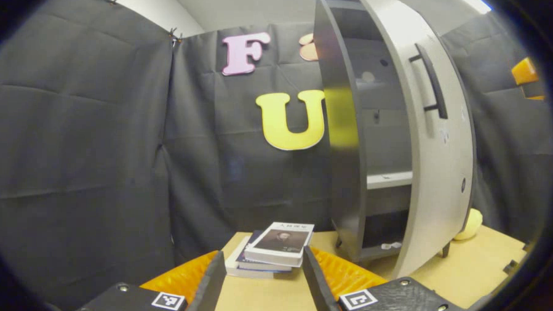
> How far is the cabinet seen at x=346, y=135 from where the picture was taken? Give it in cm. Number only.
49.5
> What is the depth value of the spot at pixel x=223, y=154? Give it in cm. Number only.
105.8
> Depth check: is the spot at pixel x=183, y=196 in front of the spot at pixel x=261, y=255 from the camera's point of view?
Nope
